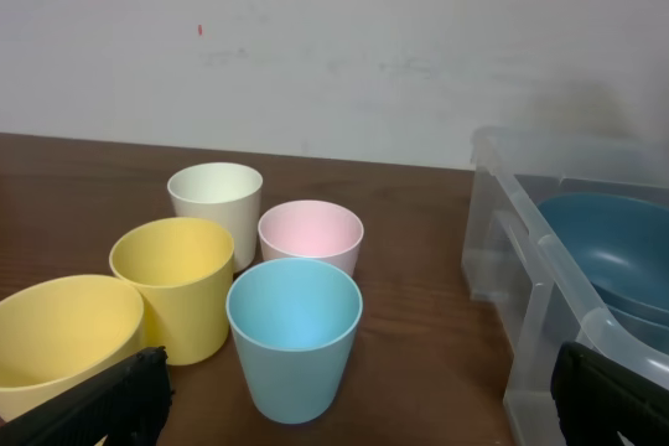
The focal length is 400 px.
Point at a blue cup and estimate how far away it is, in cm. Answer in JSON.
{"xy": [294, 297], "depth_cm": 27.2}
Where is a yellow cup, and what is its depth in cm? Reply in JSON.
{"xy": [170, 258], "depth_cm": 29.6}
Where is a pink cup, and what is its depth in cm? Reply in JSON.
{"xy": [307, 228], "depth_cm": 33.5}
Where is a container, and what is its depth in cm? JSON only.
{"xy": [602, 160], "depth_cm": 37.5}
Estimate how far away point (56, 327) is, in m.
0.229
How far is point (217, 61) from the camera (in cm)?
54.5
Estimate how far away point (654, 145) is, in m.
0.366
